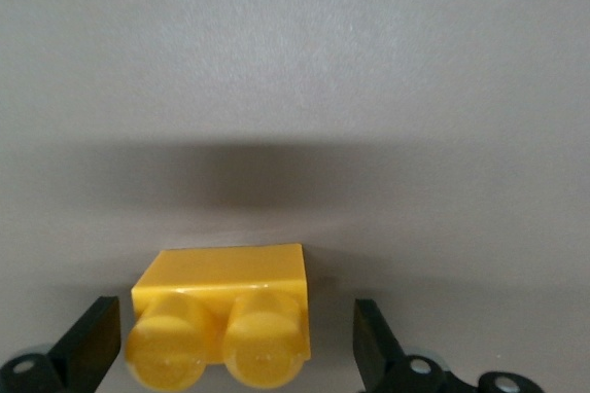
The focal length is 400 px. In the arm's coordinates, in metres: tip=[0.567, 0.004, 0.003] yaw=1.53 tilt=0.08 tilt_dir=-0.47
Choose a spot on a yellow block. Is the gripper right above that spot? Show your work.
Yellow block: pixel (219, 317)
Spot straight below the gripper: (238, 307)
Gap right in the image: about -0.004 m
Gap up in the image: about 0.008 m (measured in the arm's xy plane; from this camera angle, the point appears below the landing spot)
Image right, in the arm's axes = (cos(yaw), sin(yaw)) = (cos(1.53), sin(1.53)) = (0.041, 0.999)
Image up, in the arm's axes = (-sin(yaw), cos(yaw)) = (-0.999, 0.041)
Move = gap right * image right + gap up * image up = -0.004 * (0.041, 0.999) + 0.008 * (-0.999, 0.041) = (-0.008, -0.004) m
New position = tip + move = (0.567, 0.004) + (-0.008, -0.004) = (0.559, 0.000) m
Length of the move = sqrt((-0.008)^2 + (-0.004)^2) = 0.009 m
Lined up (within 0.02 m)? 0.009 < 0.02, so yes
